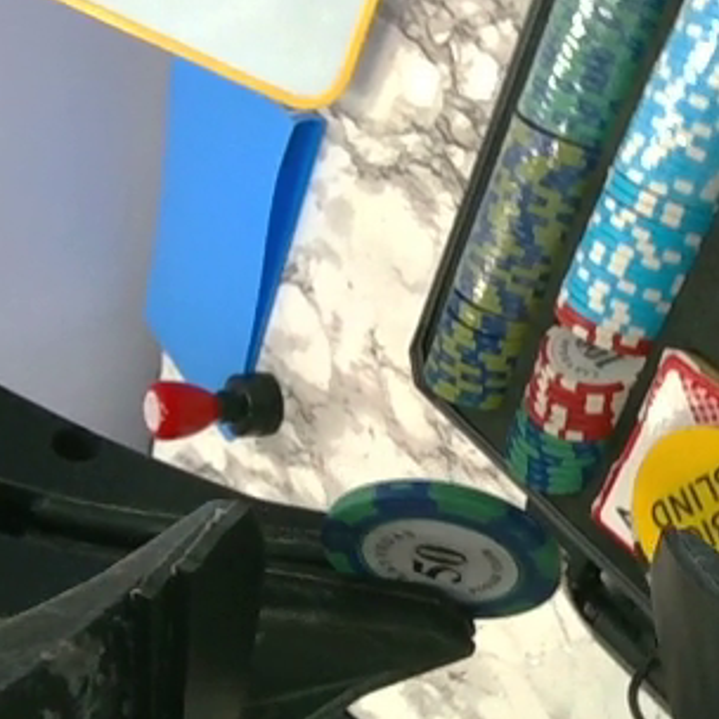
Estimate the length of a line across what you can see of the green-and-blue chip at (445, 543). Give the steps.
Actual size ≈ 3.8 cm
Endpoints: (337, 504), (557, 583)
Size in pixels = √((557 − 337)² + (583 − 504)²) = 234 px
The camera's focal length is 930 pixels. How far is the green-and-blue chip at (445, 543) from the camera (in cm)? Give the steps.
Distance from the camera = focal length × actual size ÷ size in pixels = 930 × 3.8 ÷ 234 = 15.1 cm
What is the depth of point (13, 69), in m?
0.608
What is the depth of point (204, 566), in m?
0.122
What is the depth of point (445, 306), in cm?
35.7
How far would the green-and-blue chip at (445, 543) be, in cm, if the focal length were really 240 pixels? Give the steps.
Distance from the camera = focal length × actual size ÷ size in pixels = 240 × 3.8 ÷ 234 = 3.9 cm
